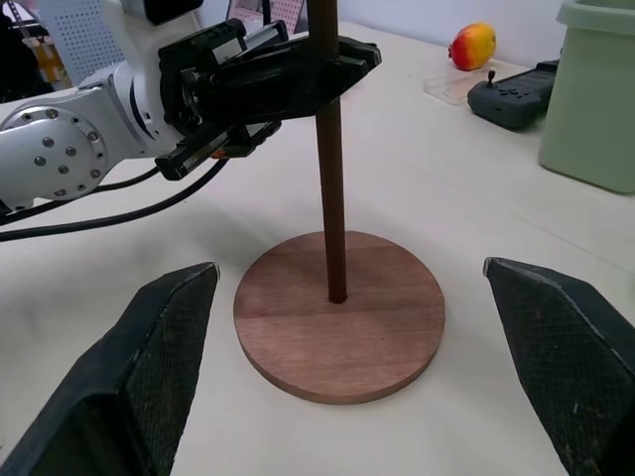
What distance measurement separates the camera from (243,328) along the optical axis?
23.2cm

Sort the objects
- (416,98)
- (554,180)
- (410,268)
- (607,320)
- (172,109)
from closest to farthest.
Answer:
(607,320), (172,109), (410,268), (554,180), (416,98)

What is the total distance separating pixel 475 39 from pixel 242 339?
535mm

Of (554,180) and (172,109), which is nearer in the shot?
(172,109)

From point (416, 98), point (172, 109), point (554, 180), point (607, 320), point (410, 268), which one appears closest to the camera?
point (607, 320)

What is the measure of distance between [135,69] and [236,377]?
16.8cm

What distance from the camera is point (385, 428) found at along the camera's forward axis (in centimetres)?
19.2

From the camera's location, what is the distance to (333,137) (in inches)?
6.58

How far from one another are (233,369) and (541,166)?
1.160 ft

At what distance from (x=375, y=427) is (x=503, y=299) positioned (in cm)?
12.7

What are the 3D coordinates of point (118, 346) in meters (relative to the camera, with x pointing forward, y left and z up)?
(0.062, 0.031, -0.017)

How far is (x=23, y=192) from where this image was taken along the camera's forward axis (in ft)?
0.720

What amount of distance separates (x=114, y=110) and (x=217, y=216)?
128 millimetres

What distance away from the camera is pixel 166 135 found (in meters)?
0.199

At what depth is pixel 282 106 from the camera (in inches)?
6.41

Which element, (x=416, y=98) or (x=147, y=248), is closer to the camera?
(x=147, y=248)

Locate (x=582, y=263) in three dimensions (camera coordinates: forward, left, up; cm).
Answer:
(27.6, -19.3, -1.7)

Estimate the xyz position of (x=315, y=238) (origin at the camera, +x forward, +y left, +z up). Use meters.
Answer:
(0.292, -0.002, 0.000)

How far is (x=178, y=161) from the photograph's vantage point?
17.0 centimetres

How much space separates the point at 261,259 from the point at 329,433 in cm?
12.6

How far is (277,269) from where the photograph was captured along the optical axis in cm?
26.9

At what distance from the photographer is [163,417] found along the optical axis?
6.7 centimetres

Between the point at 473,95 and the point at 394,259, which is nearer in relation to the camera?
the point at 394,259
